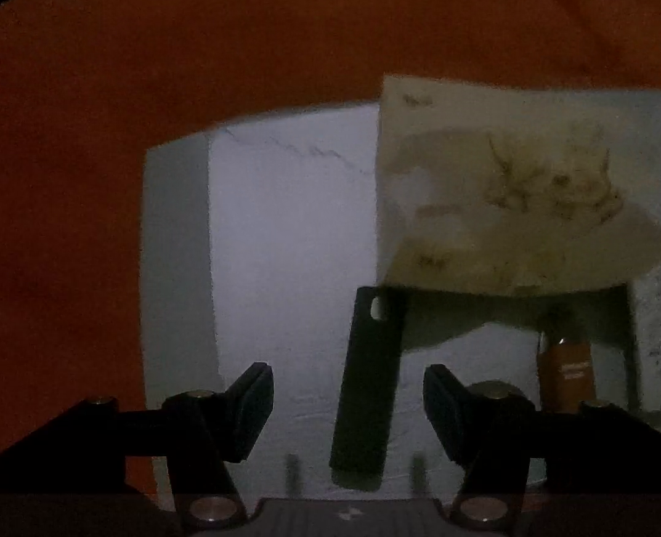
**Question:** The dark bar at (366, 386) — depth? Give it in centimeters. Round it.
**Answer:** 22

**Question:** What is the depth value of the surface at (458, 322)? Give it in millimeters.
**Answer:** 240

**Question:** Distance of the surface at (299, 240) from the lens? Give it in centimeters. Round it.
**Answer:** 26

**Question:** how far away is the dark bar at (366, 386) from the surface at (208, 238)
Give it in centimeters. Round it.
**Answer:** 13

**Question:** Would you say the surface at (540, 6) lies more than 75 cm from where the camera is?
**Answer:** No.

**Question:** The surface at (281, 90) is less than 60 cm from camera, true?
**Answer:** Yes.

